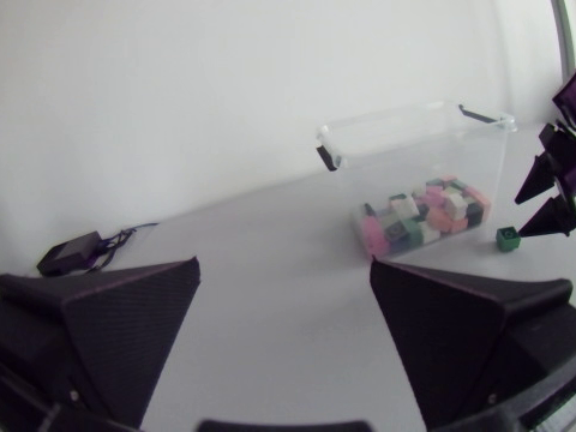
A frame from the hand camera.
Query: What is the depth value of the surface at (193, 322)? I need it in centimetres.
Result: 36.9
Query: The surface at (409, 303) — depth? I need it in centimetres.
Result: 7.8
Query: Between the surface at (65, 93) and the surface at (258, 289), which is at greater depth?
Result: surface at (65, 93)
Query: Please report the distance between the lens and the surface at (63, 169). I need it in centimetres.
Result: 59.4
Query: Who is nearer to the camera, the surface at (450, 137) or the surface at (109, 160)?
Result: surface at (450, 137)
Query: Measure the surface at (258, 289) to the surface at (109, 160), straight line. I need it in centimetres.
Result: 55.3
